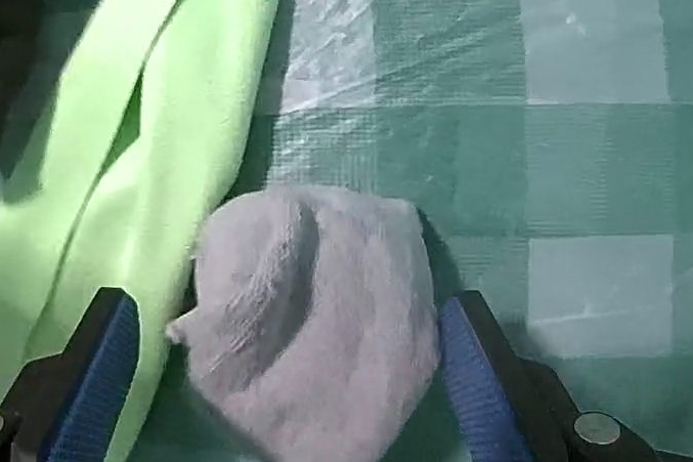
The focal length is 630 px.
Query: Is the breadth of the grey sock smaller than 2 centimetres? (Y/N)
Result: N
Query: depth check: the grey sock vs the light-green cloth at (133, 155), which is farther
Result: Looking at the grey sock and the light-green cloth at (133, 155), the one further back is the light-green cloth.
